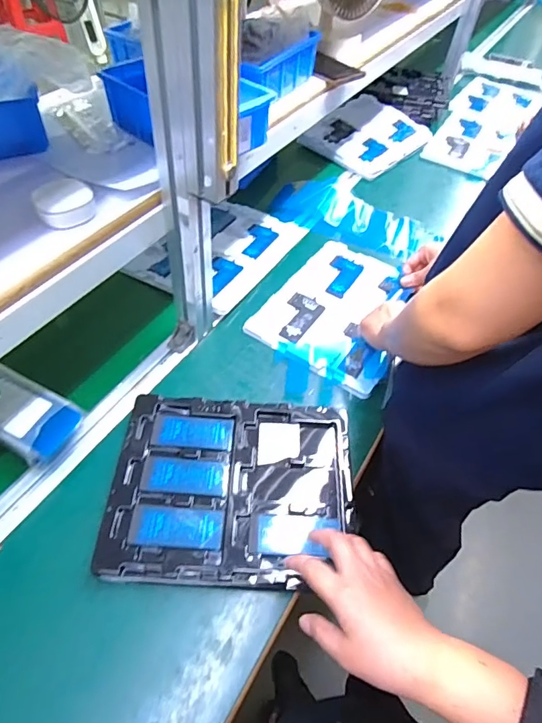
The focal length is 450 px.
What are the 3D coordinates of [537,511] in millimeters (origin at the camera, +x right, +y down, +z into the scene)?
(858, 483, 1443)

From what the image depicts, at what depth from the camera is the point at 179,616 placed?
45.2cm

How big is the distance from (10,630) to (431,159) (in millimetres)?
1221

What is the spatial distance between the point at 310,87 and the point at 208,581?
746 millimetres

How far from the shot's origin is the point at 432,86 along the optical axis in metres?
1.287

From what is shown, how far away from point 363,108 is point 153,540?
3.804ft

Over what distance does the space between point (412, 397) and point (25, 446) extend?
444mm

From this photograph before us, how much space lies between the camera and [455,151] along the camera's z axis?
113.3 centimetres

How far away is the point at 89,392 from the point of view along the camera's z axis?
0.606 metres

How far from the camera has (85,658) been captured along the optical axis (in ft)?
1.413

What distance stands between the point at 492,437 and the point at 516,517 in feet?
3.837

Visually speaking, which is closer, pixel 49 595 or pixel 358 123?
pixel 49 595

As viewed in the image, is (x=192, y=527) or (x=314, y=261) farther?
(x=314, y=261)

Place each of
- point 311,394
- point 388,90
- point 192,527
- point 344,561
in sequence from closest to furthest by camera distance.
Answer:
point 344,561, point 192,527, point 311,394, point 388,90

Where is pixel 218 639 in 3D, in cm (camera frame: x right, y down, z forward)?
(-5.2, 27.5, 44.4)

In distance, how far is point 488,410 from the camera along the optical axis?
484mm

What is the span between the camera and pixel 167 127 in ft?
1.472

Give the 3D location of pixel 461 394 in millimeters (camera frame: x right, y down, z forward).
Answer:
(204, 35, 479)

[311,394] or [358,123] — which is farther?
[358,123]

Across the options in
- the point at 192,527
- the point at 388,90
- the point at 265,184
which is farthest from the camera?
the point at 388,90

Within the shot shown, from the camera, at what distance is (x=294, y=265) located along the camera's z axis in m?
0.812

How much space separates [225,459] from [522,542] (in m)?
1.331

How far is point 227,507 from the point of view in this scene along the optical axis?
508mm
